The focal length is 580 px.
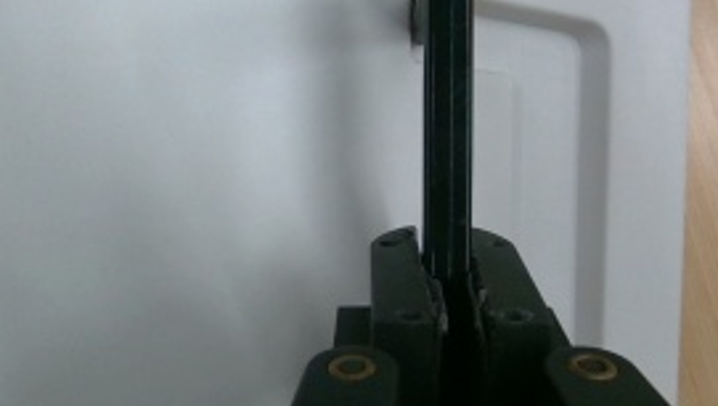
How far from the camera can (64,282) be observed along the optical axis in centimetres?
14.8

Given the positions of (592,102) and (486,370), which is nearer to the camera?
(486,370)

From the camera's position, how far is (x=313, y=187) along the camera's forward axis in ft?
0.543

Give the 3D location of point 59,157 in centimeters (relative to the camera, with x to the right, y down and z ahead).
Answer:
(-7.5, -1.1, 14.9)

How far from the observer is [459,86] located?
0.294 feet

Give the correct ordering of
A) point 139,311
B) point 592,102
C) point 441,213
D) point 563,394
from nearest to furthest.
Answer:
point 563,394, point 441,213, point 139,311, point 592,102

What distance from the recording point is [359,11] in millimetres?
171

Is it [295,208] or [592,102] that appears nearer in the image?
[295,208]

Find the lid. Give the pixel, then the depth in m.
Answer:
[160, 195], 0.155 m

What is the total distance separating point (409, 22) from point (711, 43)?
116 mm

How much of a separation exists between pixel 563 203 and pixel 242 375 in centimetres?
11.4

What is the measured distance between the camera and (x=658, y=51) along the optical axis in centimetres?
19.9

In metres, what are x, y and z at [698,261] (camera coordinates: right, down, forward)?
(0.123, 0.021, 0.201)

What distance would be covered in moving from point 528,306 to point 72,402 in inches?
4.88

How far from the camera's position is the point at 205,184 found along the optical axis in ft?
0.518

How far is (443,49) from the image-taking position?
0.294ft

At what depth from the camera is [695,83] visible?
0.202m

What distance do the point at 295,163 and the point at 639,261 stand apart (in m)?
0.123
